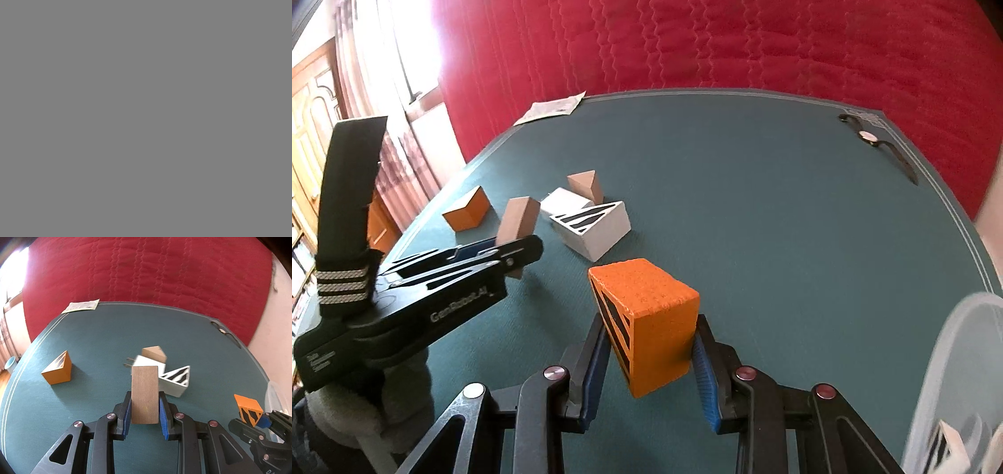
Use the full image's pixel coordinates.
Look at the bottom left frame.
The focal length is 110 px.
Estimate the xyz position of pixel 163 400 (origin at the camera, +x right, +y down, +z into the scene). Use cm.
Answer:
(1.6, 3.4, 10.0)

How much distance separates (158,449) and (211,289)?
65.1cm

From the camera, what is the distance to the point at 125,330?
25.8 centimetres

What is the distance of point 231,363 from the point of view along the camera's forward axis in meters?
0.238

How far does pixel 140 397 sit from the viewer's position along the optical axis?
0.106 m

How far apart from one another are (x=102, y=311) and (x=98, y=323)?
0.098m

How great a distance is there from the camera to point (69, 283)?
12.70 inches

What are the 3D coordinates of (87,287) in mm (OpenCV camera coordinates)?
(-262, -347, 363)

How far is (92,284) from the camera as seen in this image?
361 mm

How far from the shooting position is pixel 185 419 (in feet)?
0.240

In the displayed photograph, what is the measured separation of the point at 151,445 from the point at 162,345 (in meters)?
0.190

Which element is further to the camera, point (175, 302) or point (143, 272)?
point (175, 302)

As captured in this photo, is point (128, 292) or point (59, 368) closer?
point (59, 368)

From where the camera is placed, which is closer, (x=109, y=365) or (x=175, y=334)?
(x=109, y=365)

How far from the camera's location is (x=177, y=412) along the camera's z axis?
0.084 metres

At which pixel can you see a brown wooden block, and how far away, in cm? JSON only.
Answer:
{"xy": [145, 394], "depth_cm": 10.7}

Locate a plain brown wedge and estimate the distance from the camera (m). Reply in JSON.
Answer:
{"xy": [153, 353], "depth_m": 0.169}

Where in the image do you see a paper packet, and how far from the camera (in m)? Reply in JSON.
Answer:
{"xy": [81, 306], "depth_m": 0.345}

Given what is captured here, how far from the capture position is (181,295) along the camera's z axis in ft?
1.449

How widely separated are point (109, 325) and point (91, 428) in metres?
0.259
